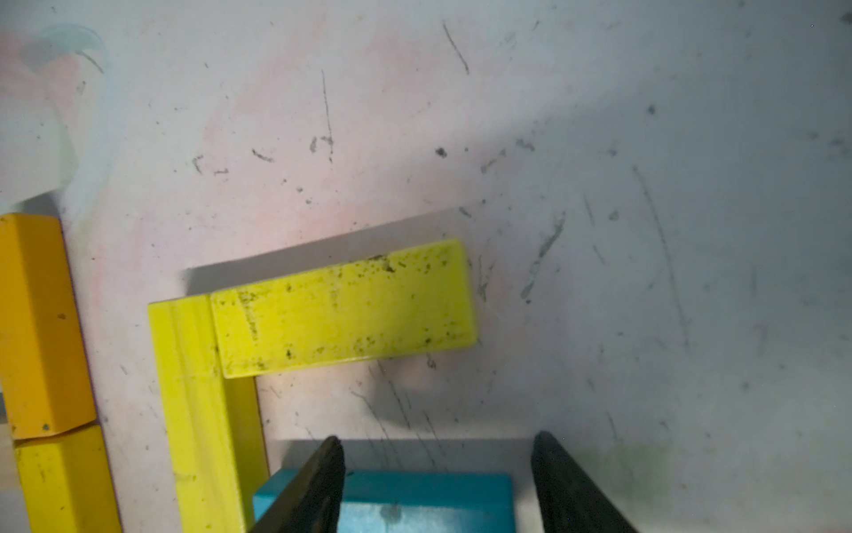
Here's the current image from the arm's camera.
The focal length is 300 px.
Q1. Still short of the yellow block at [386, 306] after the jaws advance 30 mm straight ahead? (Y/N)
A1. N

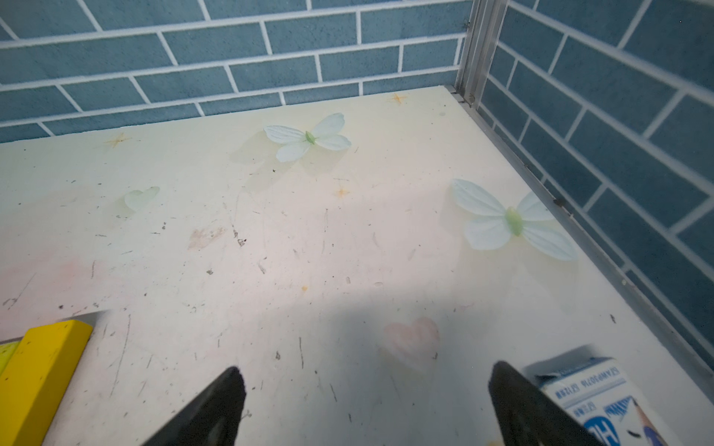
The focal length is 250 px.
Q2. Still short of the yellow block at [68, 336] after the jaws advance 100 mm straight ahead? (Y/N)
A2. N

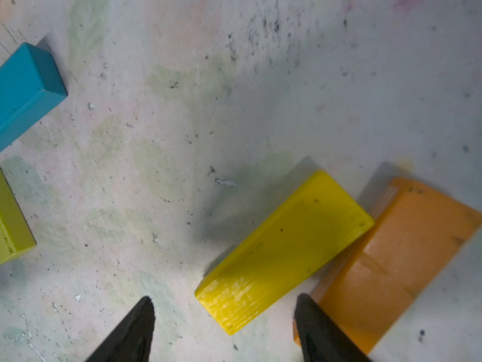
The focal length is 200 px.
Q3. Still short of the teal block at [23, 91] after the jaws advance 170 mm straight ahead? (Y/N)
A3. N

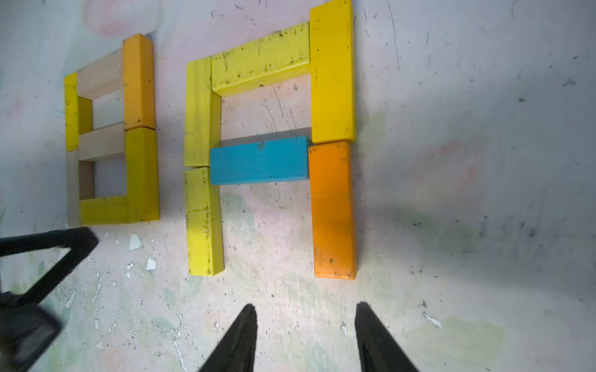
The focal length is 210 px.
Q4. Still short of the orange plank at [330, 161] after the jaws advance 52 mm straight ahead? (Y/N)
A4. Y

